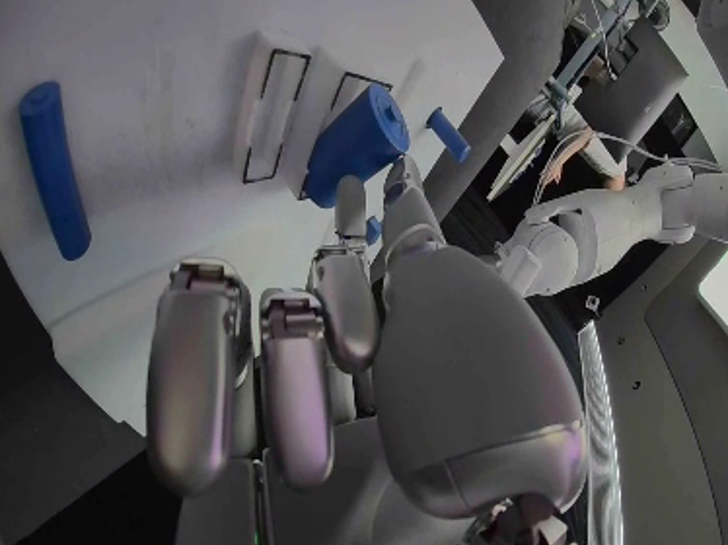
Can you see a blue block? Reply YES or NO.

YES

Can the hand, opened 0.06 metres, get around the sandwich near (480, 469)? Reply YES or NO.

Not in the image

